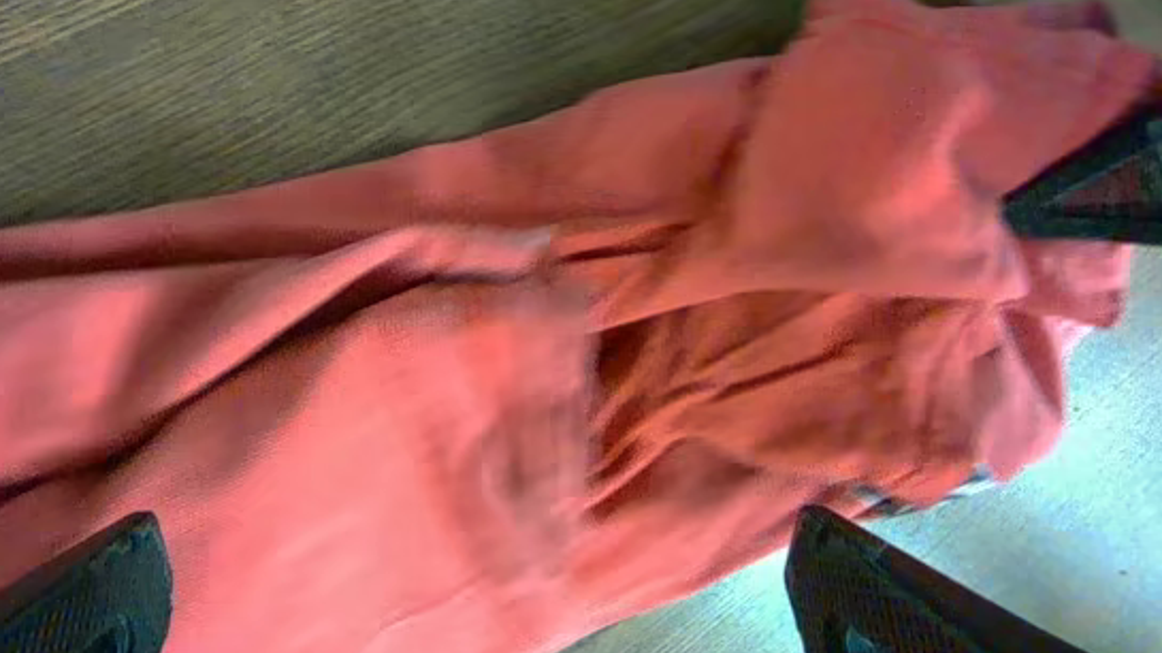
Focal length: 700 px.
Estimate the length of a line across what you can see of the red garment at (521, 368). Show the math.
Real size: about 18.0 cm
Edges: (458, 143), (595, 628)
Size in pixels = sqrt((595 - 458)^2 + (628 - 143)^2) = 504 px
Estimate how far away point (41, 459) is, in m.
0.184
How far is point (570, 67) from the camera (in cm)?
24.3
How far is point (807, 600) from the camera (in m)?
0.091
